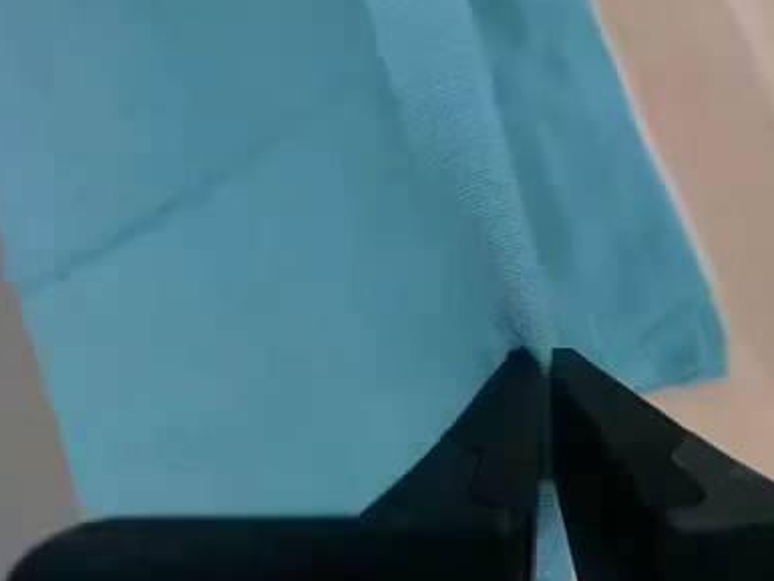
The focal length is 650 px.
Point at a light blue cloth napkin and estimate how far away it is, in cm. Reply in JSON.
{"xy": [326, 194], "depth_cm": 22.5}
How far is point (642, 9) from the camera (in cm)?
23.0
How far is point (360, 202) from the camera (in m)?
0.224
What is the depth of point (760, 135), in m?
0.226
